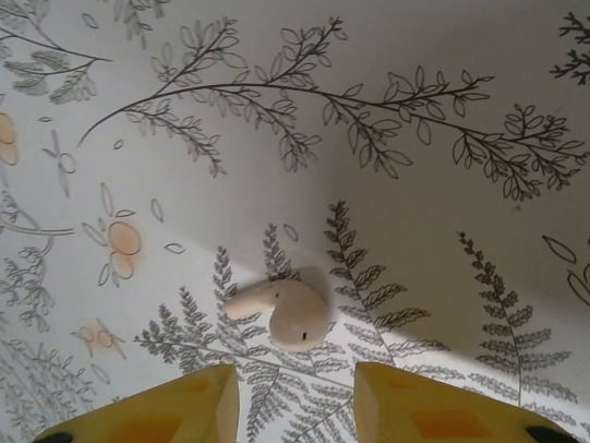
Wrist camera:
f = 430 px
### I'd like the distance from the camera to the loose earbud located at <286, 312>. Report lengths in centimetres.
I'd say 11.0 cm.

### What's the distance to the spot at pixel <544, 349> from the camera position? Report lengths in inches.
The camera is 3.7 in from the spot at pixel <544, 349>.

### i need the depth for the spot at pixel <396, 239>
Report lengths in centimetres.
Maybe 10.0 cm.

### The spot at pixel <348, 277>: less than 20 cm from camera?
Yes.

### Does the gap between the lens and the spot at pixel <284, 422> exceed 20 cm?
No.

